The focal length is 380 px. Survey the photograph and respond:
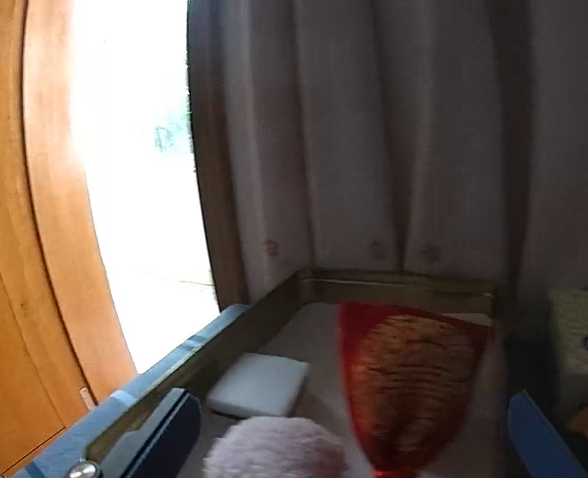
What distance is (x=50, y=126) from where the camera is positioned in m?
0.92

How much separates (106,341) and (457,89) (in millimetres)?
1236

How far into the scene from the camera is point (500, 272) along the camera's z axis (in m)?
0.29

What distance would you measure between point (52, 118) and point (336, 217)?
1.04m

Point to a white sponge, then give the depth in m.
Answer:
(259,385), 0.228 m

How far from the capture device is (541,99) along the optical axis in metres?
0.23

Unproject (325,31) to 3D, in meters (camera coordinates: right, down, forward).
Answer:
(0.019, -0.173, 0.276)

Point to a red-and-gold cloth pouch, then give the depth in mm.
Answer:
(404,394), 150 mm

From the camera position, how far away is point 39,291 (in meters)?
0.90

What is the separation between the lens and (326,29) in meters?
0.28

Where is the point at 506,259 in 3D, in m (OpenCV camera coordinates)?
(0.184, 0.014, 0.287)

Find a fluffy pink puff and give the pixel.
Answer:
(276, 477)

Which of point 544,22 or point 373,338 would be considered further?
point 544,22

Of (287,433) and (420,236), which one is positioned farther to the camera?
(420,236)

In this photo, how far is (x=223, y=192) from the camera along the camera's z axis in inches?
17.80

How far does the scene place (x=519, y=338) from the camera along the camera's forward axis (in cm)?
28.8

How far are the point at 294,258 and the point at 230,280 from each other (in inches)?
5.73

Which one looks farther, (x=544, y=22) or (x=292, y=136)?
(x=292, y=136)

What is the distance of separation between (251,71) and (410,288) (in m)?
0.24

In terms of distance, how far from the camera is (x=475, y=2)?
21.9cm
